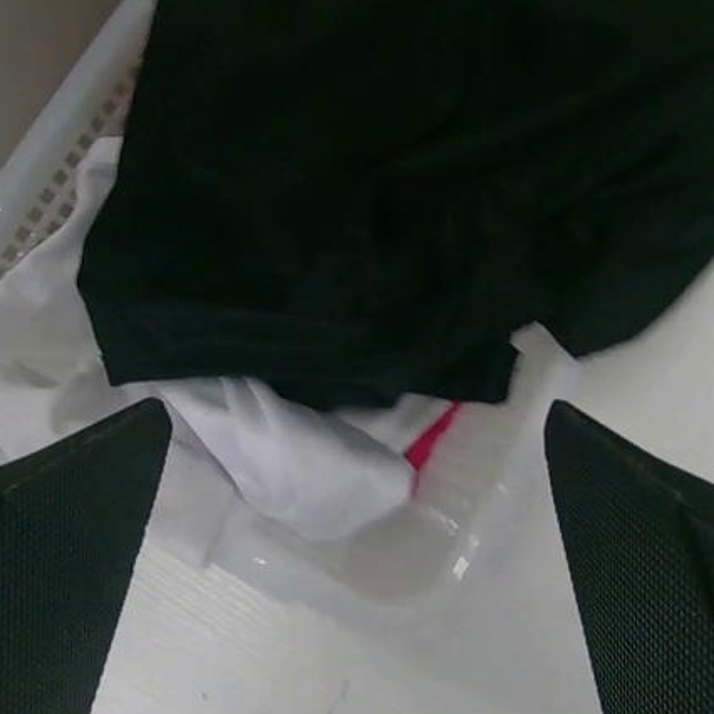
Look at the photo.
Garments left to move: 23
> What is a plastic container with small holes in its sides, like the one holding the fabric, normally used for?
It is normally used for holding or carrying things such as laundry while letting air through.
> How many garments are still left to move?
23 garments
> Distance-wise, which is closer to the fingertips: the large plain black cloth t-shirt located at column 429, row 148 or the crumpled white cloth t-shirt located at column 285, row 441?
The crumpled white cloth t-shirt
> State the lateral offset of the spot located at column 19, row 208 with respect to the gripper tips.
Left by 15.9cm
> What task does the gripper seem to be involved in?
Sorting or handling laundry
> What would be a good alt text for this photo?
Two dark gripper fingers reach toward black and white cloth lying in and over a pale plastic container.
